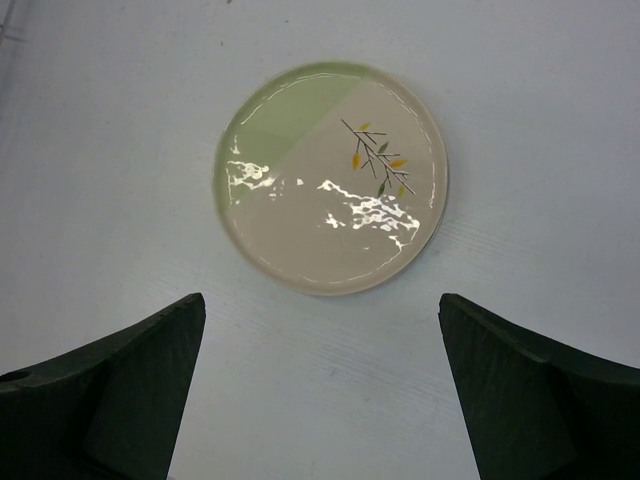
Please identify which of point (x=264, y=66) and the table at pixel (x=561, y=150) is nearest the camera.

The table at pixel (x=561, y=150)

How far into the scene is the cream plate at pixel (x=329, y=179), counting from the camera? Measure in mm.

378 millimeters

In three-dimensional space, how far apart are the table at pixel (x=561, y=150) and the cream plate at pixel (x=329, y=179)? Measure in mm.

208 millimeters

